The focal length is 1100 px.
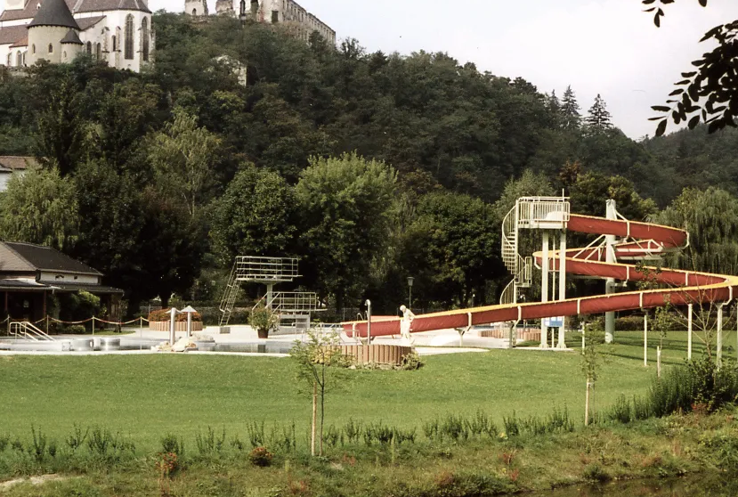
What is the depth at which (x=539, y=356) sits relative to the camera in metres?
40.0

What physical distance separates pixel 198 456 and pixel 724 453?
11705mm

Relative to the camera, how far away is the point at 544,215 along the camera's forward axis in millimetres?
48970

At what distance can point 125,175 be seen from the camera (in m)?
65.8

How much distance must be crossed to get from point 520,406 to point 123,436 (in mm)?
11482

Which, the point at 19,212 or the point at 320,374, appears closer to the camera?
the point at 320,374

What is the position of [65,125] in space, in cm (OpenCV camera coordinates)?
(-1939, -787, 7089)

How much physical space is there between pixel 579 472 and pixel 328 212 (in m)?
45.4

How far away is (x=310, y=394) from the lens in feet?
75.2

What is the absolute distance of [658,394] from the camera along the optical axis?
2637cm

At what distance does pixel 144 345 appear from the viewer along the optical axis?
1624 inches

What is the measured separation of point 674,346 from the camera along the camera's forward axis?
53108mm

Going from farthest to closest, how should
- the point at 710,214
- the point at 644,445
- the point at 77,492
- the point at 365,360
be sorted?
the point at 710,214
the point at 365,360
the point at 644,445
the point at 77,492

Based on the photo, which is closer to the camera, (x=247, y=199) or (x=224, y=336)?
(x=224, y=336)

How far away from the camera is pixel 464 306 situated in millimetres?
76212

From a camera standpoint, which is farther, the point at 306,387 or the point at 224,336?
the point at 224,336

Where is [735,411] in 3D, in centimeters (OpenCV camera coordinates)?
(885, 392, 2636)

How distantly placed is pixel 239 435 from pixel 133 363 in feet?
39.2

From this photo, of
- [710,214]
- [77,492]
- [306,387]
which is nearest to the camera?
[77,492]

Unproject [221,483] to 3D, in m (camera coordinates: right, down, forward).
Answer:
(-2.61, 4.14, 19.36)

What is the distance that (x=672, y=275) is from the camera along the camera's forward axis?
46.6m

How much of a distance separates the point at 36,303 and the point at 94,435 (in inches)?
1242

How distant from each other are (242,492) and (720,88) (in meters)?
12.6
